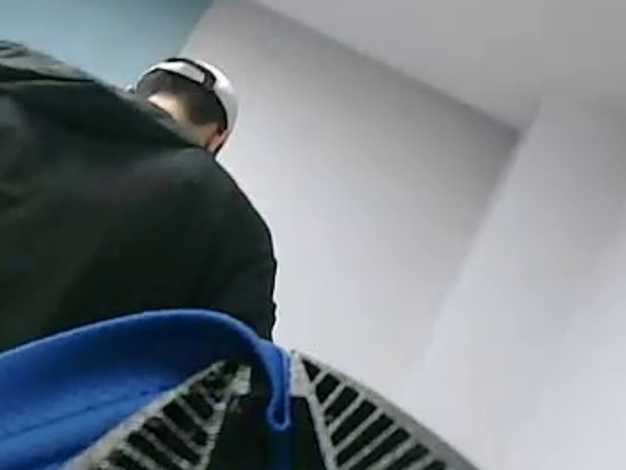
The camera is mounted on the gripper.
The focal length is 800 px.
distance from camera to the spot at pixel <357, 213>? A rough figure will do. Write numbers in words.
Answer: two hundred five centimetres
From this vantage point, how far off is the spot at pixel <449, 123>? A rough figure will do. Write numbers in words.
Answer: two hundred sixteen centimetres
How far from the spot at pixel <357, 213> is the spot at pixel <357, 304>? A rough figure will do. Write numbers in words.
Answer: twenty-four centimetres
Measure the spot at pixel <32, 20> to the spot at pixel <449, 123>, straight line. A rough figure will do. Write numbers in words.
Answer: one hundred seventeen centimetres
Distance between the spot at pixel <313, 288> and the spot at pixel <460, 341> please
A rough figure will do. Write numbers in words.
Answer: forty-two centimetres
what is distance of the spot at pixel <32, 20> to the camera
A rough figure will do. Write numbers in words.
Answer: two hundred twenty-two centimetres
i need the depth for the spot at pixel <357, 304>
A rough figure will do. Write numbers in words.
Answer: one hundred ninety-six centimetres
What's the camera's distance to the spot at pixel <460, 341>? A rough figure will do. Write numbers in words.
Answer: one hundred seventy-one centimetres
